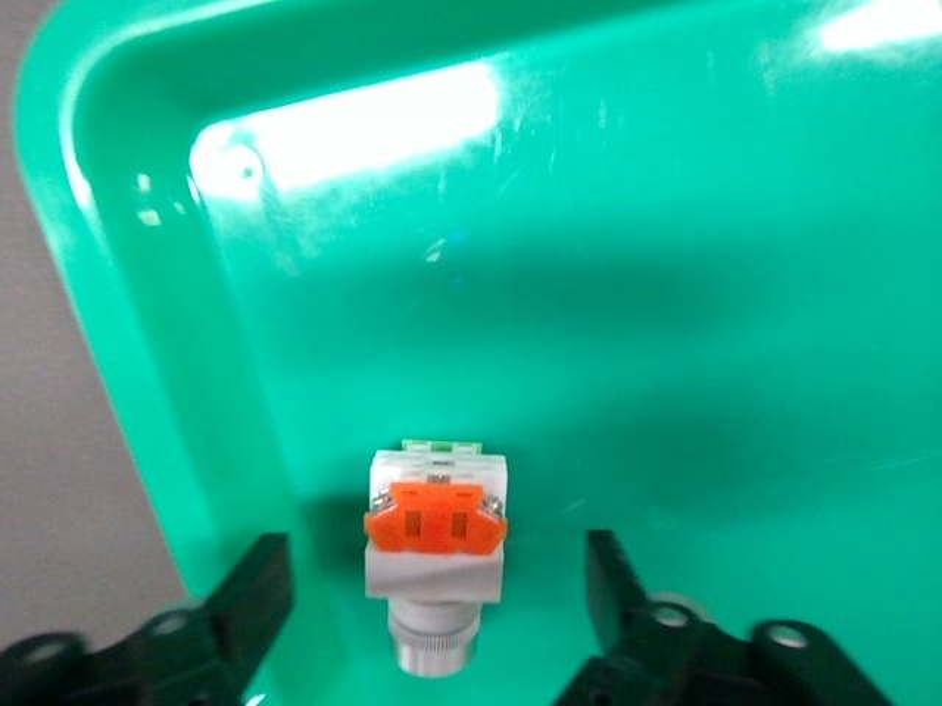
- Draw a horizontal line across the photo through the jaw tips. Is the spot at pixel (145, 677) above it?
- No.
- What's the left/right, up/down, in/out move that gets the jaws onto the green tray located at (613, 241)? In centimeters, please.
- 4.9 cm right, 9.5 cm up and 0.6 cm forward.
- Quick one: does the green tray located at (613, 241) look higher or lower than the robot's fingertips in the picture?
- Higher.
